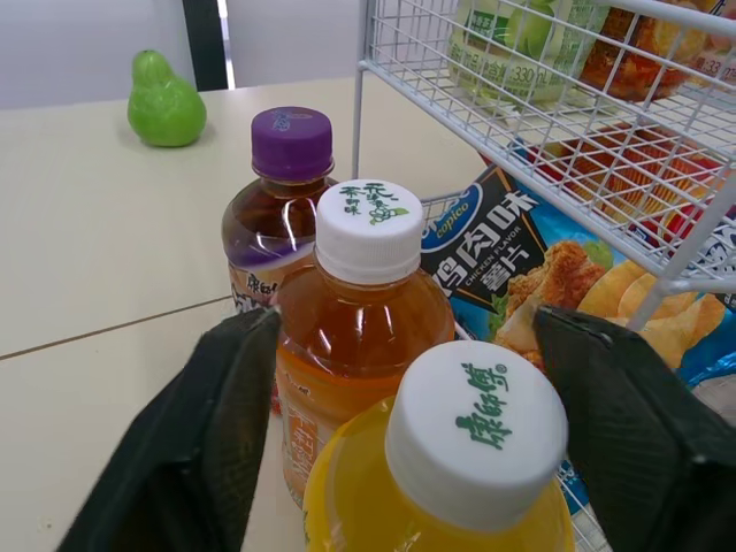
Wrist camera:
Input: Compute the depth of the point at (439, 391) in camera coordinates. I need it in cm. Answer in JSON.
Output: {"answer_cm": 7.7}
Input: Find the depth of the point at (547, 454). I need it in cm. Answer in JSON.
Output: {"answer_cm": 6.9}
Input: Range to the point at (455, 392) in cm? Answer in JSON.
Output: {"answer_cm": 7.7}
